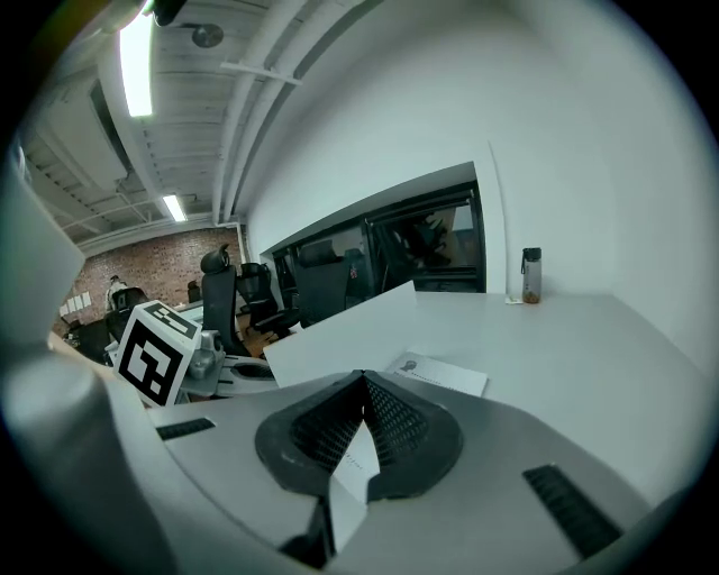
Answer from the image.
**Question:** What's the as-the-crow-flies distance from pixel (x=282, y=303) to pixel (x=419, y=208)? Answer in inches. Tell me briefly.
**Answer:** Approximately 118.5 inches.

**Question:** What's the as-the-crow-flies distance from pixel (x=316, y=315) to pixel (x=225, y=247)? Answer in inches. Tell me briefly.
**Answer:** Approximately 30.6 inches.

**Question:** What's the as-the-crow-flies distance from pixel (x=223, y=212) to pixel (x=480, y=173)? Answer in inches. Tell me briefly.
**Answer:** Approximately 156.1 inches.

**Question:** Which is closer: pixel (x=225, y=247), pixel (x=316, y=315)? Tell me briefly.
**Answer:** Pixel (x=225, y=247) sits closer.

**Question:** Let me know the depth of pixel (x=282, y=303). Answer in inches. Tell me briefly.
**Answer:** Roughly 125.0 inches from the viewpoint.

